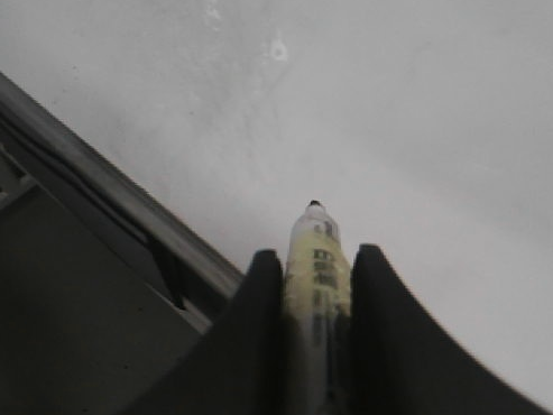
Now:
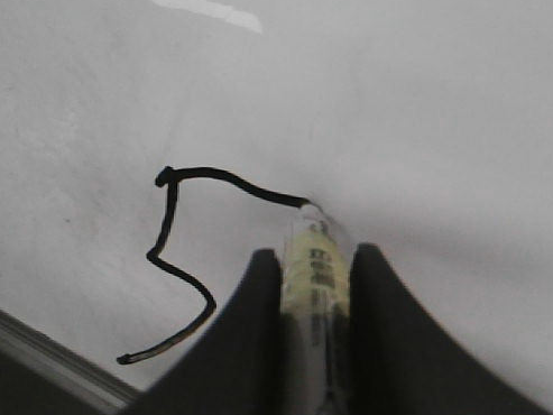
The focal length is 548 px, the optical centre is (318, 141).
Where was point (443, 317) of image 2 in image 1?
[445, 246]
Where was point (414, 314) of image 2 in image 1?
on the gripper
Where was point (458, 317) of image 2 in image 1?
[454, 247]
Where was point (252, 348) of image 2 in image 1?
on the gripper
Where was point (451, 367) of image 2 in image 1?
on the gripper
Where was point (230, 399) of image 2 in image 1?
on the gripper
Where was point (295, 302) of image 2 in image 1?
moved
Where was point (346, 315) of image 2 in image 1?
on the gripper
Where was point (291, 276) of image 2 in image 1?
moved
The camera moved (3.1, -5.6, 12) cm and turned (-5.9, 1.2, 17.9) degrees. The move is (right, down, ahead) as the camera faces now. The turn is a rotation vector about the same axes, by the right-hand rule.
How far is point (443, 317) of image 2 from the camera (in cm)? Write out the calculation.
In image 1: (445, 246)
Lens distortion: small
With the camera's turn undone = (445, 246) rotated by (5.9, -1.2, -17.9) degrees = (449, 148)
Disparity in y = 148 - 317 = -169 px
Pixels from centre = 148 - 141 = 7 px
Depth = (focal length * move down - pixels from centre * move ahead) / disparity = (548 * (-5.6) - 7 * 12) / (-169) = (-3068.8 - 84) / (-169) = -3152.8 / (-169) = 18.7 cm
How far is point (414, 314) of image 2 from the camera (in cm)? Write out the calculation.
In image 1: it moves with the camera, so can't triangulate
Estimated depth ≈ 8.7 cm
